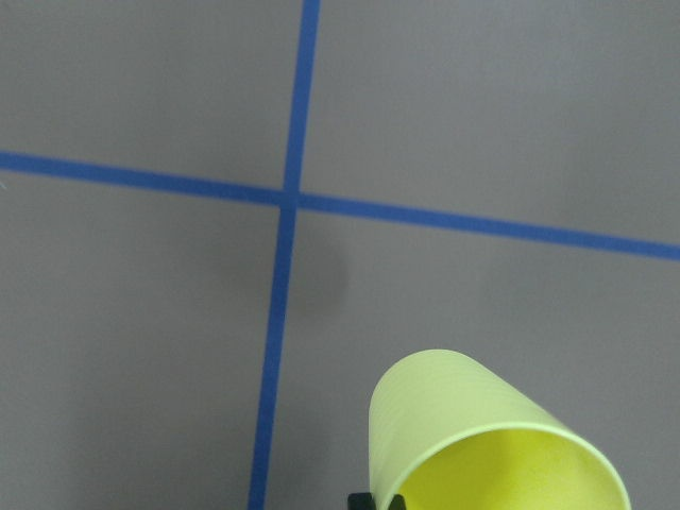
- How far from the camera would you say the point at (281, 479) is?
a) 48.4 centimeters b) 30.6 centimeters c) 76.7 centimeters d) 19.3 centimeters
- b
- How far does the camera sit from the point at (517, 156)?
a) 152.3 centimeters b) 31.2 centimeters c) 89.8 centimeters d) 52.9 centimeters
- b
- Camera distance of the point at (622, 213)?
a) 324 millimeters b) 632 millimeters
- a
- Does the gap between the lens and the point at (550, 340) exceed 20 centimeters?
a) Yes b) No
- a
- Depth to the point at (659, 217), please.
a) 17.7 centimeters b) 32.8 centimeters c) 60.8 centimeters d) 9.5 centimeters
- b
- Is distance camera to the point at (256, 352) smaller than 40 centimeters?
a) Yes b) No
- a
